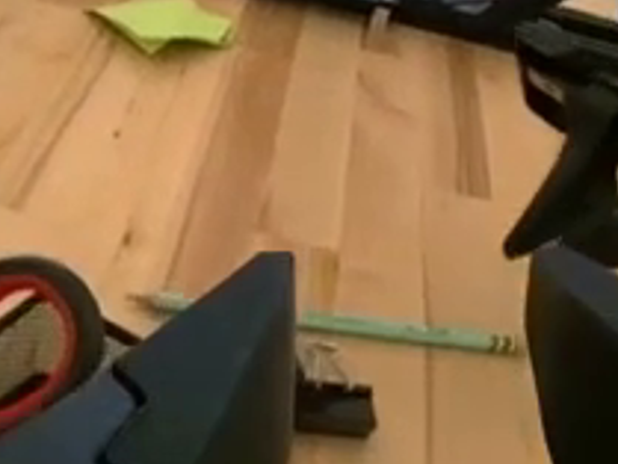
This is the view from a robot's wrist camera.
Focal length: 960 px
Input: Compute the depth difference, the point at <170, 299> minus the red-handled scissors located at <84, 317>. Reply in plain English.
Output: The additional distance from the camera to the point at <170, 299>, beyond the red-handled scissors located at <84, 317>, is 0.213 meters.
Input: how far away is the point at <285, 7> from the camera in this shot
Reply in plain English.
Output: The camera depth at the point at <285, 7> is 0.704 meters.
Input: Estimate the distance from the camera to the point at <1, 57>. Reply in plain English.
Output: Seen from the camera, the point at <1, 57> lies at a depth of 0.561 meters.
